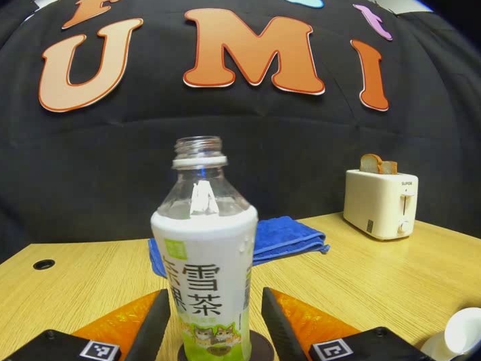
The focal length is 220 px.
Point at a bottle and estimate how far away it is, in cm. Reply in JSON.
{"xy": [203, 220], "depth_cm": 9.8}
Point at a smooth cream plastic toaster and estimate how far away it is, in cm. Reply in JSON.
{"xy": [380, 202], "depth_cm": 39.4}
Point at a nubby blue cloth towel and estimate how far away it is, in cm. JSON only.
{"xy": [287, 237], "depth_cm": 41.7}
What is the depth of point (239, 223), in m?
0.101
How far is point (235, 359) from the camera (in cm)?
13.0
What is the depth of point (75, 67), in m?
0.376
